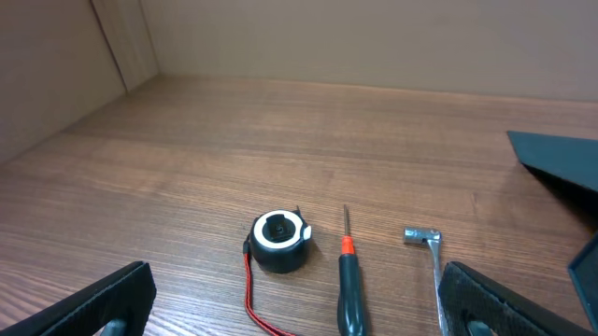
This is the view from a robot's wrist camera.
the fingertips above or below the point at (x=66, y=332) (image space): above
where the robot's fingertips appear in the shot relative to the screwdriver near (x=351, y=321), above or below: above
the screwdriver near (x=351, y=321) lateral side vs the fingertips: right
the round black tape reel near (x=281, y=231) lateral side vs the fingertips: left
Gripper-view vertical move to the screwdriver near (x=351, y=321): down
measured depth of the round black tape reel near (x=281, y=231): 0.27 metres
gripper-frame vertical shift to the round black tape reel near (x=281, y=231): down 0.10 metres
